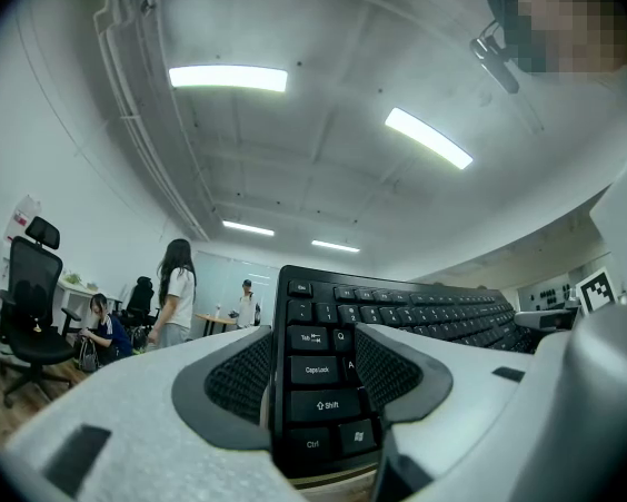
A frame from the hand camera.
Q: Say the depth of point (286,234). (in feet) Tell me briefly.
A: Measured from the camera, point (286,234) is 16.4ft away.
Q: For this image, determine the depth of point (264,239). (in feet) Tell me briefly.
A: From the viewpoint of this photo, point (264,239) is 15.7ft away.
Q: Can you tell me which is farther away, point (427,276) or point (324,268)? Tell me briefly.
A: For point (427,276) versus point (324,268), the deeper object is point (324,268).
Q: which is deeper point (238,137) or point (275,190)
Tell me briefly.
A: Of the pair point (238,137) and point (275,190), the one farther out is point (275,190).
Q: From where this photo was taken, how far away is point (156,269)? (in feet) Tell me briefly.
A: Point (156,269) is at a depth of 9.3ft.
